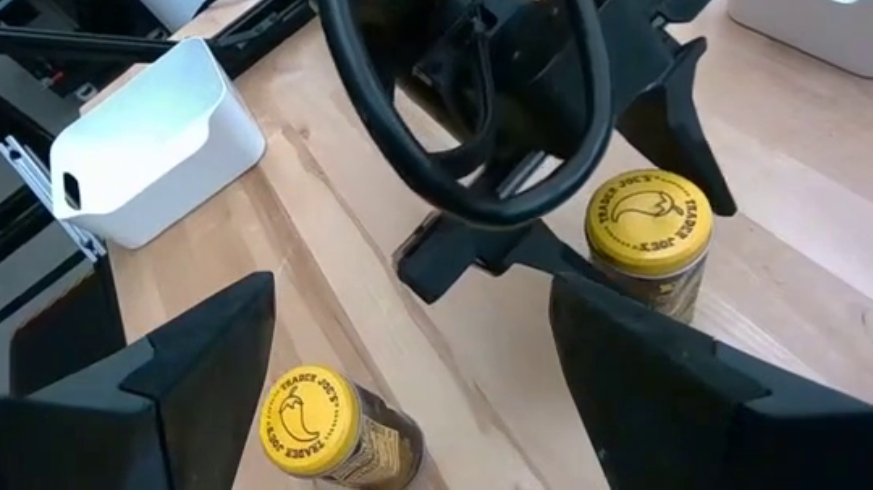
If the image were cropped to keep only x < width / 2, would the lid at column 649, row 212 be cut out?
Yes.
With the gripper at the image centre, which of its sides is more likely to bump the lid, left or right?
Right.
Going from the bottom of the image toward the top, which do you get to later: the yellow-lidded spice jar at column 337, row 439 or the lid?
The lid.
